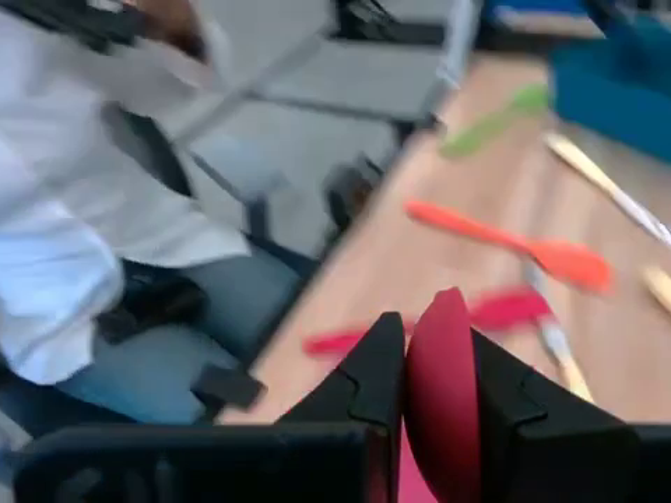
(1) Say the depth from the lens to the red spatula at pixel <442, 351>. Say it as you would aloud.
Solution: seven centimetres
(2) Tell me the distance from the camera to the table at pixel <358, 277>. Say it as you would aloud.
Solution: forty-three centimetres
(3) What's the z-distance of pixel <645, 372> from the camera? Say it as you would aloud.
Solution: thirty-two centimetres
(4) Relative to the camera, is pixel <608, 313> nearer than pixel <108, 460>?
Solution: nope
